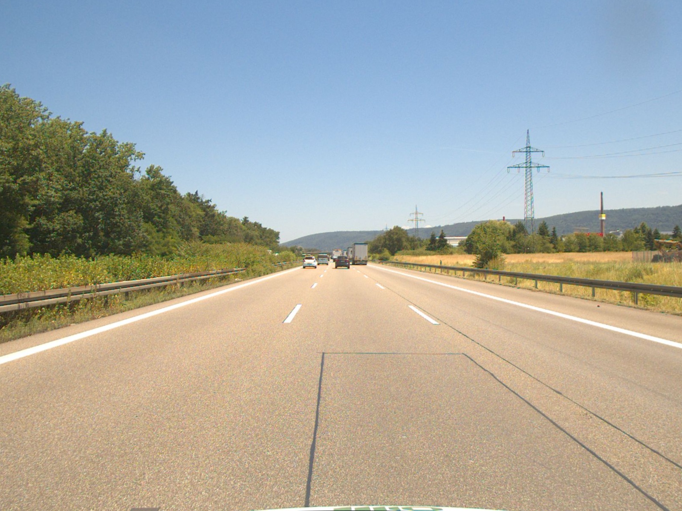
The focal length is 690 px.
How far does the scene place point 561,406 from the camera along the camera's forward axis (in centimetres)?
714

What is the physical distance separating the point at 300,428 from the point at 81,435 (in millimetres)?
1874

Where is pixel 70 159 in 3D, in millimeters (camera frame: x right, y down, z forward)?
(-31376, -10678, 80134)

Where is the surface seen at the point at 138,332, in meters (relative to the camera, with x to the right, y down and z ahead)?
(-4.05, 1.47, 13.85)

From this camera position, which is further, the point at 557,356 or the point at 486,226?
the point at 486,226

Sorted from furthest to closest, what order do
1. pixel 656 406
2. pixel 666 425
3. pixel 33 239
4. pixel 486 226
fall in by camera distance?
1. pixel 33 239
2. pixel 486 226
3. pixel 656 406
4. pixel 666 425

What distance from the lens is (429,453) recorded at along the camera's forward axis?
17.7 feet

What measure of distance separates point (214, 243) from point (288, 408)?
122 ft

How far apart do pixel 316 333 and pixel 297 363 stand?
382 centimetres

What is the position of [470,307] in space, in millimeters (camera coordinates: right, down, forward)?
(4002, 1531, 21158)

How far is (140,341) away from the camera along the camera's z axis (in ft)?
40.6

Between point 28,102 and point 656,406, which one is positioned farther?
point 28,102

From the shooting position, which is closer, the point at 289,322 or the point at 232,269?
the point at 289,322

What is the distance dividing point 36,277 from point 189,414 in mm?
8838

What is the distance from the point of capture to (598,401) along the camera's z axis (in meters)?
7.37

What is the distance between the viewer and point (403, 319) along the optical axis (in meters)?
17.2

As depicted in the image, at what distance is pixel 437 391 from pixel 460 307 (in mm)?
13726

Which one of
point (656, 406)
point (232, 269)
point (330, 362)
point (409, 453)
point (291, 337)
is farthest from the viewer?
point (232, 269)

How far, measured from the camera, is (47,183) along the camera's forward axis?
6448cm

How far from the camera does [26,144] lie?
60.5 meters

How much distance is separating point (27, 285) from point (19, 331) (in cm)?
182

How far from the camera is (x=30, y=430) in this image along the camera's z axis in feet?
20.0

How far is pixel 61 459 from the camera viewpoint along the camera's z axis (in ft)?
17.1
